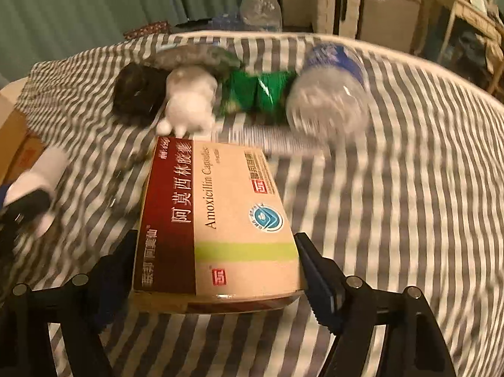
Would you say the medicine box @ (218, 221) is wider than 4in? no
